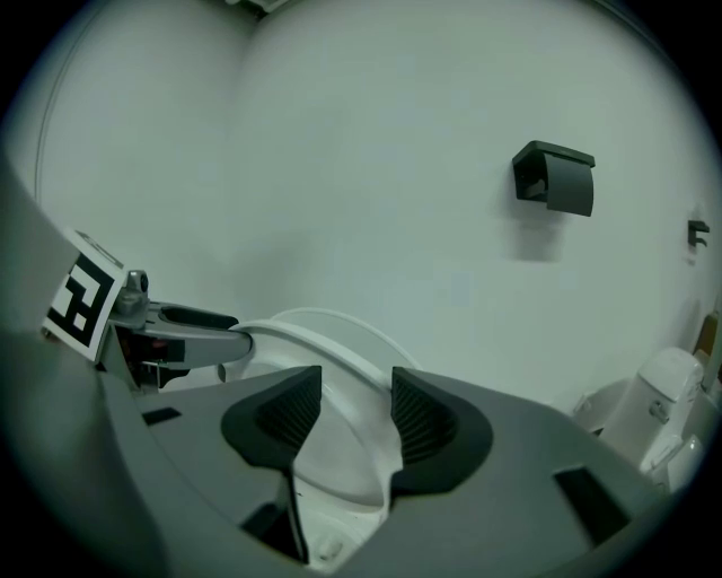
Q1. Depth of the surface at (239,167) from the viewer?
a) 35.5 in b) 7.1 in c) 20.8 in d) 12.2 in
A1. c) 20.8 in

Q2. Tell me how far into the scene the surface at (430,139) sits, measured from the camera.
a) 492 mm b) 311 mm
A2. b) 311 mm

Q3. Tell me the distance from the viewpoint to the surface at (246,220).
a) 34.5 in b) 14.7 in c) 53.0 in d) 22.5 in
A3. d) 22.5 in

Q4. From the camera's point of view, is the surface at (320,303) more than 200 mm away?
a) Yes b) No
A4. a) Yes

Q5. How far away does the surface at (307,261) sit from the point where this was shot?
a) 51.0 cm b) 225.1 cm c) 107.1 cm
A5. a) 51.0 cm

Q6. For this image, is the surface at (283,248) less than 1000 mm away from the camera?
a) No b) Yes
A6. b) Yes

